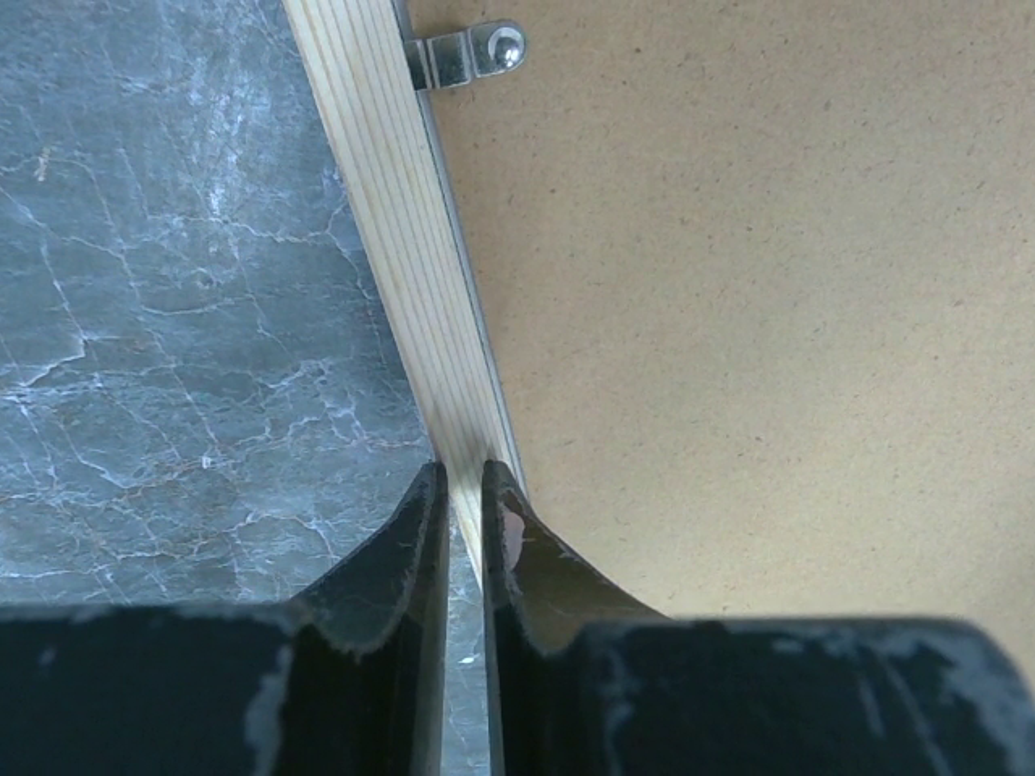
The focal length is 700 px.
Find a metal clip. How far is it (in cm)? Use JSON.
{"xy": [479, 52], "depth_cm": 11.8}
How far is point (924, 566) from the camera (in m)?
0.208
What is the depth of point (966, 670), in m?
0.033
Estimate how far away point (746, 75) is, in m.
0.124
